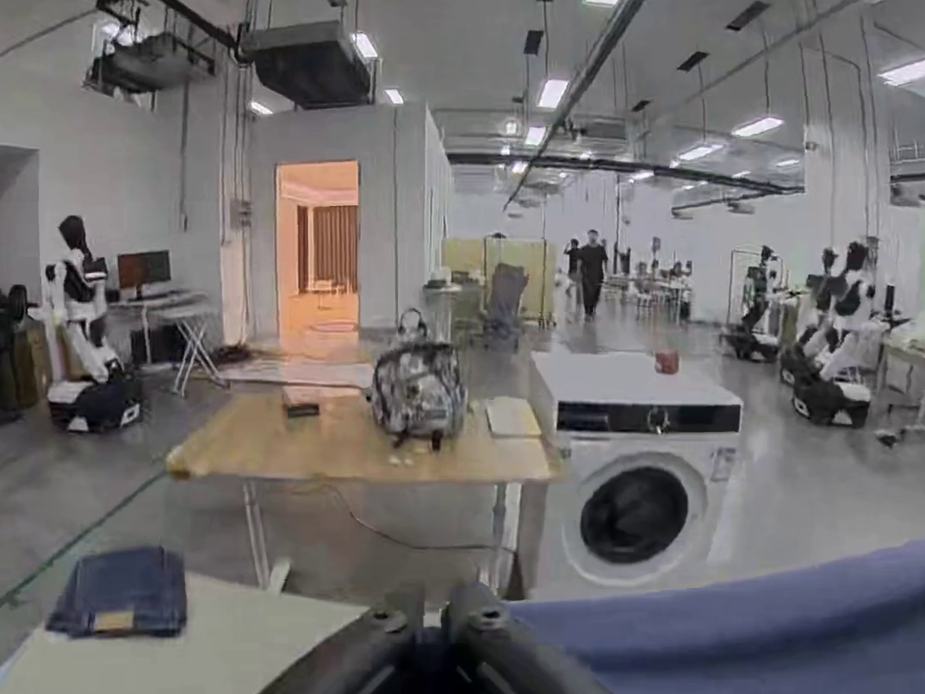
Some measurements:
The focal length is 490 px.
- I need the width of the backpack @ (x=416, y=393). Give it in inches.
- Roughly 11.7 inches.
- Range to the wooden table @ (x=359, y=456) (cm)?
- It's about 121.1 centimetres away.
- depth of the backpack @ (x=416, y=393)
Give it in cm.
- Looks like 128.1 centimetres.
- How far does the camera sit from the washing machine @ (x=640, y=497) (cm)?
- 137.1 centimetres from the camera.
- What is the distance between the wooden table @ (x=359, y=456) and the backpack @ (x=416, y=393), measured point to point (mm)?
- 221 millimetres or so.
